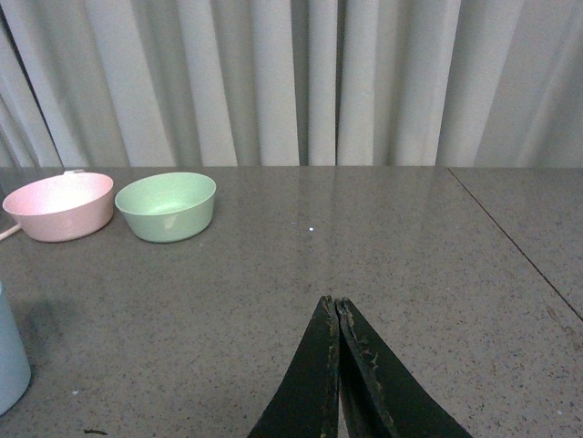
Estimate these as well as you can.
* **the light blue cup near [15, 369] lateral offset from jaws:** Left 20 centimeters
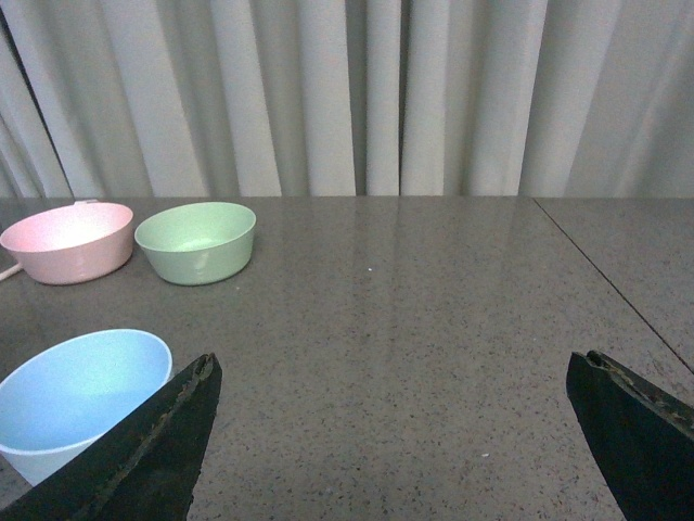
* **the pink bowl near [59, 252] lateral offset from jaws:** Left 28 centimeters
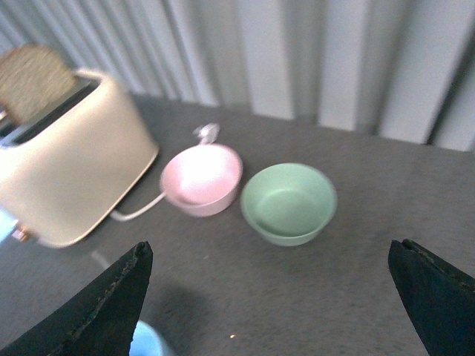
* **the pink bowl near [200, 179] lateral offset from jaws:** Left 7 centimeters
